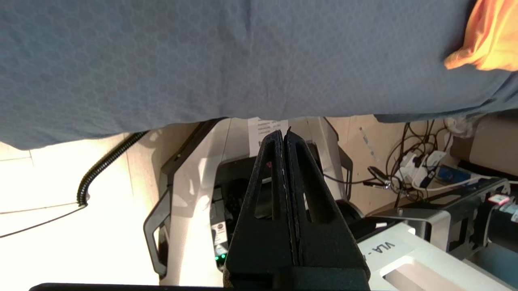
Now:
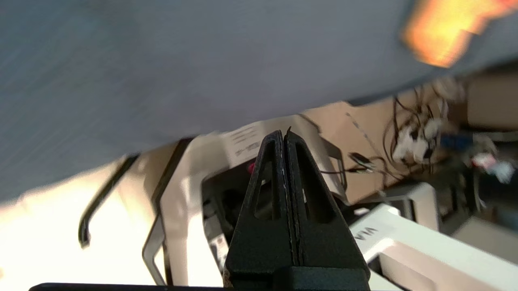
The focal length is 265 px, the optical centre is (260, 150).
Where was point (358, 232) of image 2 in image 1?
[378, 245]
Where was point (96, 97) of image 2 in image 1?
[196, 54]
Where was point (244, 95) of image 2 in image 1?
[320, 87]
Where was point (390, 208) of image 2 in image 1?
[410, 228]
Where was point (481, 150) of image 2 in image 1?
[496, 189]
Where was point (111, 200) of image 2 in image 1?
[117, 166]
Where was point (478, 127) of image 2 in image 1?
[478, 166]
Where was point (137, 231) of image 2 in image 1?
[135, 201]
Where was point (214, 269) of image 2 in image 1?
[210, 254]
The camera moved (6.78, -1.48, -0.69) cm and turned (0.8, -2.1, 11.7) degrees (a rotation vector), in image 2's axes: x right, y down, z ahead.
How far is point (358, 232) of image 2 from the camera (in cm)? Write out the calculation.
In image 1: (378, 245)
Lens distortion: small
Corrected for the turn = (378, 245) rotated by (-0.8, 2.1, -11.7) degrees = (408, 223)
Parallax in x = 408 - 358 = 50 px
Pixels from centre = 408 - 260 = 148 px
Depth = (focal length * move right - pixels from centre * move ahead) / parallax = (265 * 6.78 - 148 * (-0.69)) / 50 = (1796.7 - (-102.12)) / 50 = 1898.82 / 50 = 38.0 cm
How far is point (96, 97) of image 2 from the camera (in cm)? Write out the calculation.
In image 1: (196, 54)
Lens distortion: small
Corrected for the turn = (196, 54) rotated by (-0.8, 2.1, -11.7) degrees = (189, 73)
Parallax in x = 189 - 96 = 93 px
Pixels from centre = 189 - 260 = -71 px
Depth = (focal length * move right - pixels from centre * move ahead) / parallax = (265 * 6.78 - (-71) * (-0.69)) / 93 = (1796.7 - 48.99) / 93 = 1747.71 / 93 = 18.8 cm
